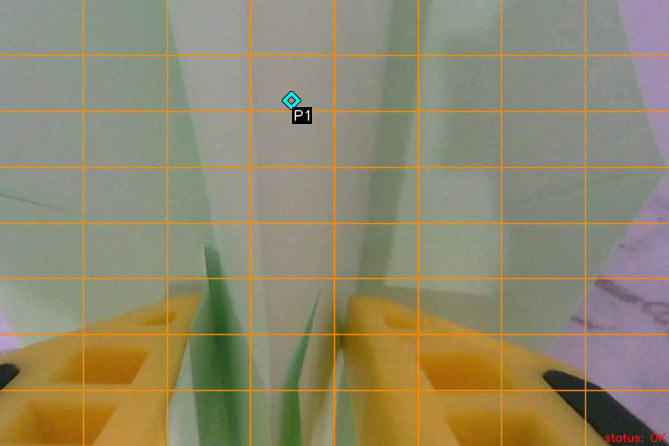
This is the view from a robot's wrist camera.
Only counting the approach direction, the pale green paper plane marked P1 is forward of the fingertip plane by 1.3 centimeters.
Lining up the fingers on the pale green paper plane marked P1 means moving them 0.1 centimeters right and 4.1 centimeters up.
